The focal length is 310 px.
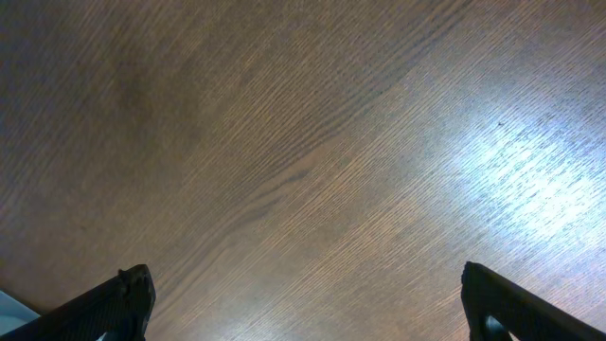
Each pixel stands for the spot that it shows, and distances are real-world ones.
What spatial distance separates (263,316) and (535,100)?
0.304m

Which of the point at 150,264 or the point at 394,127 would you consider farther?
the point at 150,264

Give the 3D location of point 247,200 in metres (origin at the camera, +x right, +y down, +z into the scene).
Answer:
(-0.047, 0.027, 0.273)

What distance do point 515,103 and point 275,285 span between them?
0.846 ft

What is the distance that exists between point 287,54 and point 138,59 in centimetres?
12.1

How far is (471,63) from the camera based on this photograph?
23.1cm

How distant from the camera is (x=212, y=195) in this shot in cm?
27.3

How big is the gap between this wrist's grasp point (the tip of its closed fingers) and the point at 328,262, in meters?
0.198

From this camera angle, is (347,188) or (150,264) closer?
(347,188)

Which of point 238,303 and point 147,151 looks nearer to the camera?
point 147,151

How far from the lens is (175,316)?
31.3cm

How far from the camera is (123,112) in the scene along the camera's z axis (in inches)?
10.17

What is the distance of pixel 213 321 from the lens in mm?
312

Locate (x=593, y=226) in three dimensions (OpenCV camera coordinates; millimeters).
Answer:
(249, 49, 259)

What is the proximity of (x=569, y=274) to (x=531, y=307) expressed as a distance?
286mm

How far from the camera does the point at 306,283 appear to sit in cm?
29.2

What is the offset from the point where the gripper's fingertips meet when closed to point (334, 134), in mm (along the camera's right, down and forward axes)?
(28, -63, 157)

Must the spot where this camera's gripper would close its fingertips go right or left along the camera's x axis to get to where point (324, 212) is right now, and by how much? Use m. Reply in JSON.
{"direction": "right", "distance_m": 0.021}

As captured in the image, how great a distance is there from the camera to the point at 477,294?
82mm

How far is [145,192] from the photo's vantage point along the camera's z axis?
0.910ft

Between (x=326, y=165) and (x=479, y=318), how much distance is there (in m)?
0.185

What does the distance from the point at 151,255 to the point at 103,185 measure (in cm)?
7.9

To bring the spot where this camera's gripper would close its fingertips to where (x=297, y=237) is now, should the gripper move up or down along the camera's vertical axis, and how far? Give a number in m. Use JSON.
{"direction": "down", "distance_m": 0.027}

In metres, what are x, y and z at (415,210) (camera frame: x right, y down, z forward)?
(0.099, 0.036, 0.265)

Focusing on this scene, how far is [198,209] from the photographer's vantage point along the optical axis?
278mm
